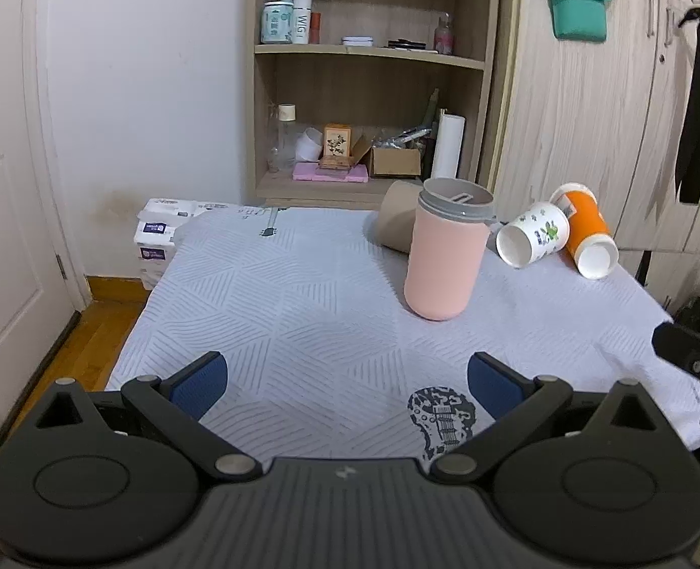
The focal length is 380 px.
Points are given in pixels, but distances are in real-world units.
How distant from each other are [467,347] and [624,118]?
2.410 ft

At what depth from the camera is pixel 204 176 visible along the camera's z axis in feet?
3.638

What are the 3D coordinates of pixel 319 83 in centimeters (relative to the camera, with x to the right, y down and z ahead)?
(-8.1, -53.3, 90.1)

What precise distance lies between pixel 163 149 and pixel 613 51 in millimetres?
1273

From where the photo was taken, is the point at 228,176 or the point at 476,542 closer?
the point at 476,542

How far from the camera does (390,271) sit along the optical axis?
39.0cm

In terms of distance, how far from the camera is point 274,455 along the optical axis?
0.209m

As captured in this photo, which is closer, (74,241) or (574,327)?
(574,327)

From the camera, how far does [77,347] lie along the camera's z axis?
1155 mm

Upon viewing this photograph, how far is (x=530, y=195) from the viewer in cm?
73.2

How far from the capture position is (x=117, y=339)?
1231 mm

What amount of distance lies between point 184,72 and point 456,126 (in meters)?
0.796

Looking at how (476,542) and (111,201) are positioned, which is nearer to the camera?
(476,542)

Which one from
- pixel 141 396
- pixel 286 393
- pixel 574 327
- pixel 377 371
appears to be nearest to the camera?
pixel 141 396

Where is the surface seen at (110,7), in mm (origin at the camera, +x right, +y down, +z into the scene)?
(-748, -857, 750)

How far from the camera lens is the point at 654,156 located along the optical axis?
0.658m

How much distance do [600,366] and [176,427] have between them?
34.7 centimetres

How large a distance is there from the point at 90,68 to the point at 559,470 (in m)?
1.400

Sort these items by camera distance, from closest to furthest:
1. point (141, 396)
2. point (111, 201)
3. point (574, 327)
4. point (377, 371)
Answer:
point (141, 396)
point (377, 371)
point (574, 327)
point (111, 201)

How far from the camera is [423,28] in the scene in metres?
0.813

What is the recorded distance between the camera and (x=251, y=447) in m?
0.211

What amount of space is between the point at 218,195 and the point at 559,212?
3.362ft

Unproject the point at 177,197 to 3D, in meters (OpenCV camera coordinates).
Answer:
(-0.577, -0.288, 1.143)
